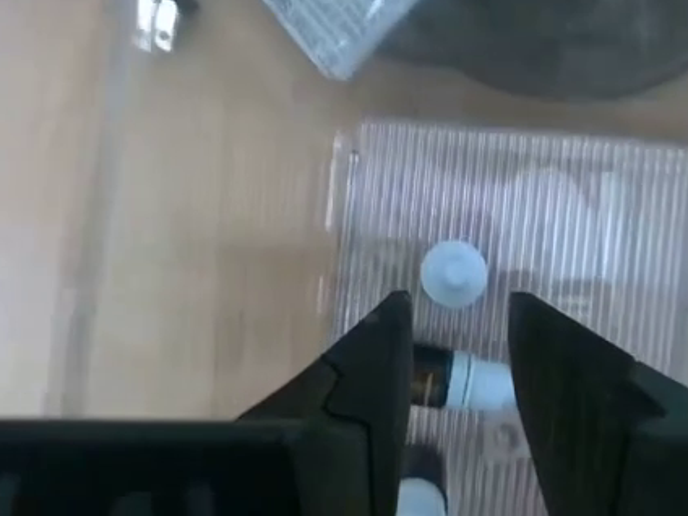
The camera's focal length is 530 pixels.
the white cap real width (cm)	2.1
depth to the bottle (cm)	15.2
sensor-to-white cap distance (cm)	16.2
